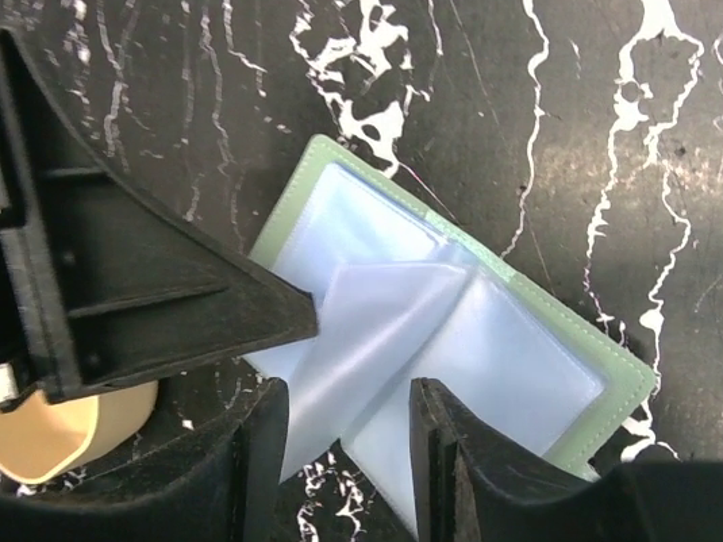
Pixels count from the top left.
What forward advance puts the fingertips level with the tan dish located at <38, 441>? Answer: 6 cm.
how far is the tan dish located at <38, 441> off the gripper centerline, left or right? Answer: 18 cm left.
